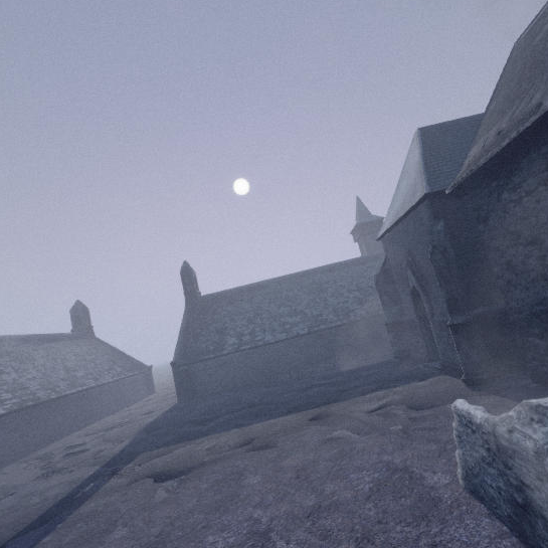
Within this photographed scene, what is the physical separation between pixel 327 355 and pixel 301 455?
1774cm

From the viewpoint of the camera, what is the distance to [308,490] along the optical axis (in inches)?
286

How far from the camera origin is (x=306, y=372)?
903 inches

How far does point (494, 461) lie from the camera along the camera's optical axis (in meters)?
4.49

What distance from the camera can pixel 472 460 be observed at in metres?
5.24

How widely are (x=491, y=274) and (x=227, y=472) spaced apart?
481 inches

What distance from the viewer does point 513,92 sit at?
971 centimetres

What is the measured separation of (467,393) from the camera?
10768 millimetres

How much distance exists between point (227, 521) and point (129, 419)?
2045 centimetres

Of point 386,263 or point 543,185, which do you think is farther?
point 386,263

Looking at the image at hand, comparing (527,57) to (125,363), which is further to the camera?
(125,363)

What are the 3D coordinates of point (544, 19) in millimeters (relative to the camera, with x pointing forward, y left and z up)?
(9969, -8520, 7976)

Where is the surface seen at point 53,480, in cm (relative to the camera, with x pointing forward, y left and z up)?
(1353, 909, -858)

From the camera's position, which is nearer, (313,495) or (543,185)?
(313,495)

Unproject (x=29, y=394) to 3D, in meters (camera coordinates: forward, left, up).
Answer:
(23.05, 17.02, -8.49)

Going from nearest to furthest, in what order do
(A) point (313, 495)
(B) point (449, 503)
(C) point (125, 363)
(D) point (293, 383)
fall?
(B) point (449, 503), (A) point (313, 495), (D) point (293, 383), (C) point (125, 363)

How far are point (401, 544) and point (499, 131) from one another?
421 inches

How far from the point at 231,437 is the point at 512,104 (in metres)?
14.9

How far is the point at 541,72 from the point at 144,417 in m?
27.0

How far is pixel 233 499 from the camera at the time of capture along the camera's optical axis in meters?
7.79

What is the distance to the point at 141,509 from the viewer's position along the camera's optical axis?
8608 millimetres

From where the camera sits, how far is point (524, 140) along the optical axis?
8438mm

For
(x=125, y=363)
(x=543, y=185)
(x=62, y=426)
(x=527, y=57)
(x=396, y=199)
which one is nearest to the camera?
(x=543, y=185)
